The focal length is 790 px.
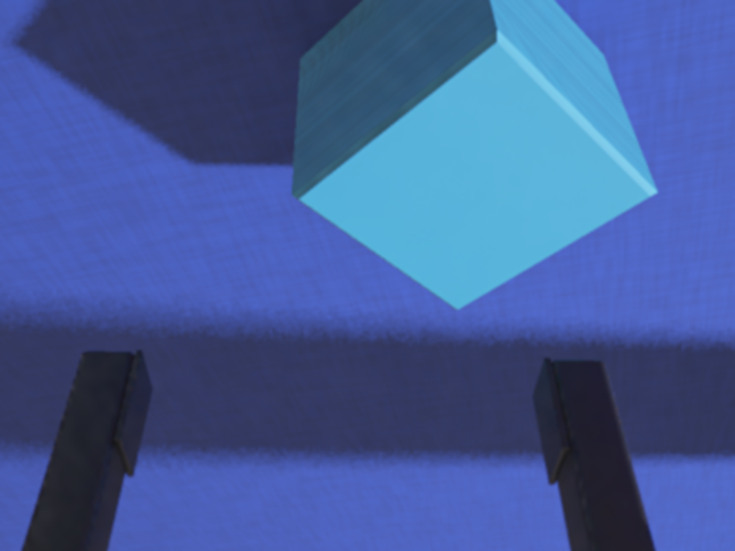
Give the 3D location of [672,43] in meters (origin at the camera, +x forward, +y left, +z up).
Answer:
(0.170, -0.065, 0.049)

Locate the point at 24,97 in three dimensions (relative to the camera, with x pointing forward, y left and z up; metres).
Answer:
(0.176, 0.078, 0.040)

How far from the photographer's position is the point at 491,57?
4.69 inches

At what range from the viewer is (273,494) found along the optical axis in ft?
1.052

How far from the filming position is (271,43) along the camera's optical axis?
0.168 meters

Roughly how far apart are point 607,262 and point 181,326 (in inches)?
4.94

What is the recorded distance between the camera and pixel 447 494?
1.057ft

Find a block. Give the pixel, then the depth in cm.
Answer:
(463, 121), 12.8 cm

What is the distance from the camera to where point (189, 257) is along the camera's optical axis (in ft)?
0.709

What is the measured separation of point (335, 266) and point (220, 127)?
0.055 m

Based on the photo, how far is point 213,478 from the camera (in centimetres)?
31.0

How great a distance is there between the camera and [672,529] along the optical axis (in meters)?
0.349

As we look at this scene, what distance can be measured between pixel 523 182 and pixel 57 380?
0.184 meters

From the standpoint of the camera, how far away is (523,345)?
0.816 ft
